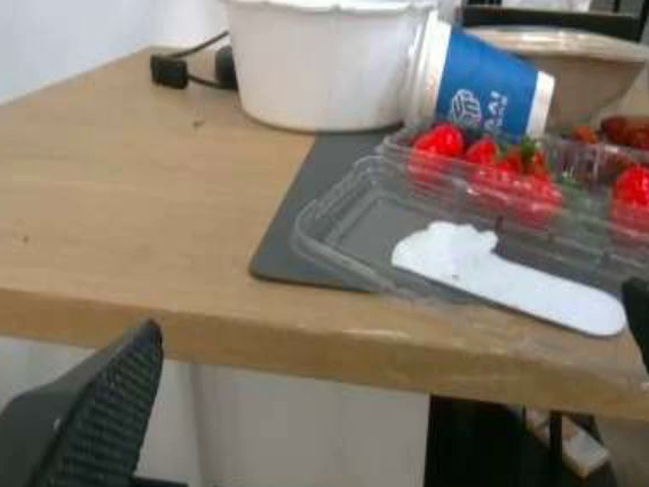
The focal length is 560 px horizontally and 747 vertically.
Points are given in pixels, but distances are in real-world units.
Question: Pixel column 452, row 16 from pixel column 618, row 138, distance? No need to be exact. Write numbers in words.
Answer: Thirty-seven centimetres

Question: Which lies at the greater depth: pixel column 346, row 61 or pixel column 449, row 418?
Answer: Pixel column 449, row 418

Question: How far does the camera sit from pixel column 618, row 138? No need to be exact. Write numbers in words.
Answer: Forty-seven centimetres

Question: Please report the distance between the lens and pixel column 452, row 16. No need to be exact. Write numbers in words.
Answer: Eighty centimetres

Question: Does pixel column 322, row 311 or pixel column 174, row 18 sit farther from the camera?
Answer: Pixel column 174, row 18

Question: How long would a straight line from pixel column 449, row 418 to pixel column 322, row 311 be? No need to be exact. Write numbers in words.
Answer: One hundred ten centimetres

